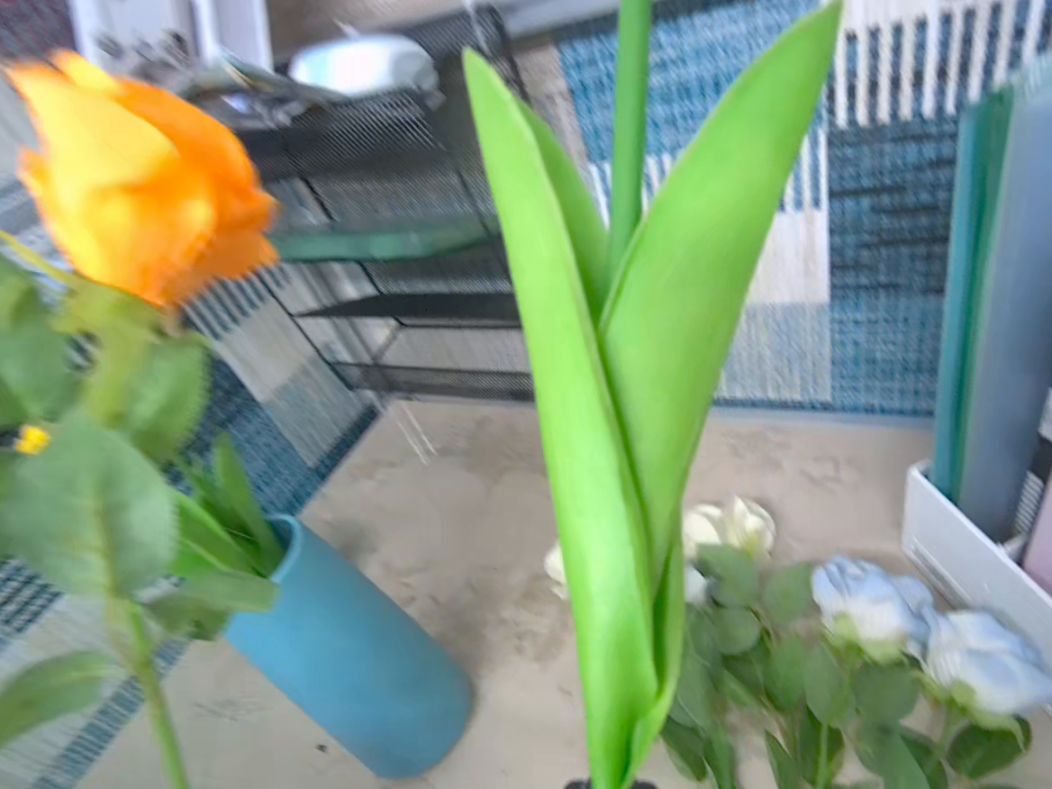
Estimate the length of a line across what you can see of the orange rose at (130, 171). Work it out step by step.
Actual span ≈ 5.4 cm
Edges: (42, 218), (220, 124)
Span in the image = √((220 − 42)² + (218 − 124)²) = 201 px
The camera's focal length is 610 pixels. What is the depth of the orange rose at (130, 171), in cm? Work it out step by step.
Distance = focal length × actual span ÷ span in the image = 610 × 5.4 ÷ 201 = 16.4 cm
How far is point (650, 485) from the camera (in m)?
0.086
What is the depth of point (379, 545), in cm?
68.8
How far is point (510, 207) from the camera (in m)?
0.091
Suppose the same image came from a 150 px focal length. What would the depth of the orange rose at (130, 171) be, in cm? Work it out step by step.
Distance = focal length × actual span ÷ span in the image = 150 × 5.4 ÷ 201 = 4.0 cm
